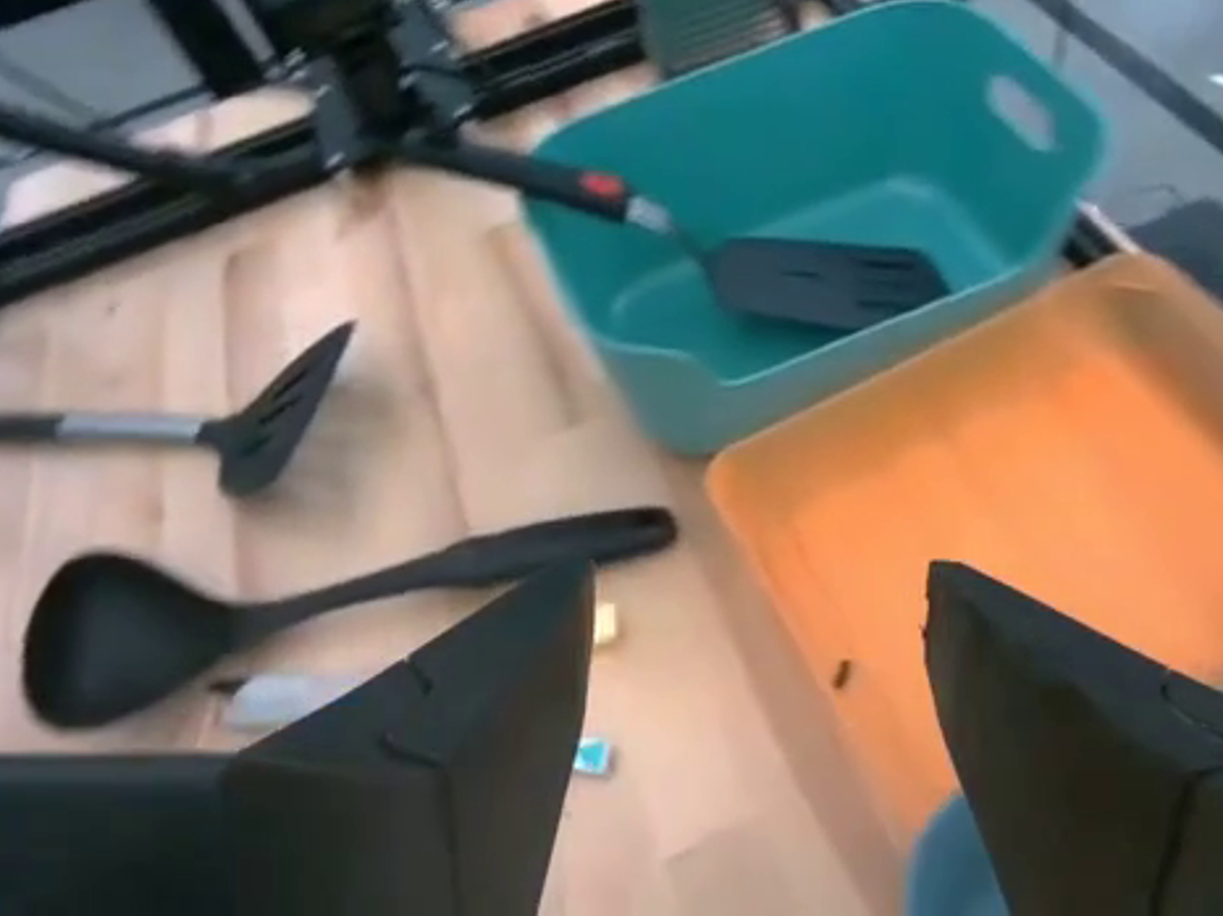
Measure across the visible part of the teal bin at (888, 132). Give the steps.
Real size ≈ 29.1 cm
Edge pixels: (577, 319), (1060, 82)
Size in pixels = √((1060 - 577)² + (319 - 82)²) = 538 px
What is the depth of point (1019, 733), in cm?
8.1
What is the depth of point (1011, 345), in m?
0.445
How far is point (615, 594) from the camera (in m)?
0.441
